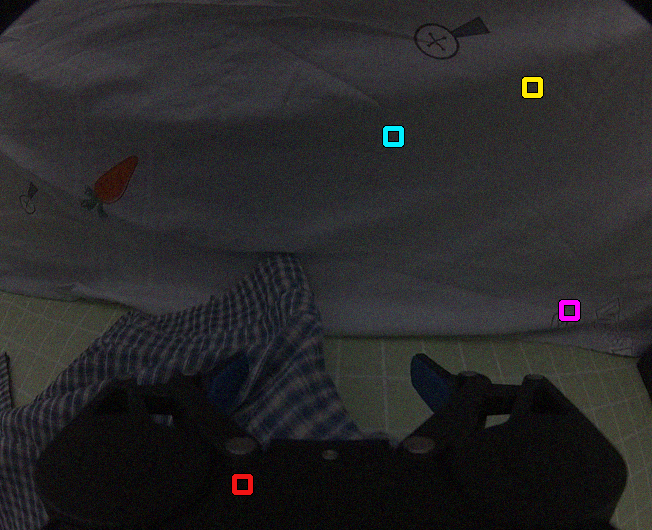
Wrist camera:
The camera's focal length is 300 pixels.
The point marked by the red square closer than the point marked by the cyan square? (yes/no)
yes

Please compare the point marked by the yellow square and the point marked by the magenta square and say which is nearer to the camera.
the point marked by the yellow square

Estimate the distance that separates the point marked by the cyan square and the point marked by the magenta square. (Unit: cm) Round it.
approximately 30 cm

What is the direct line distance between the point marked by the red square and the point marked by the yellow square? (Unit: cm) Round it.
approximately 26 cm

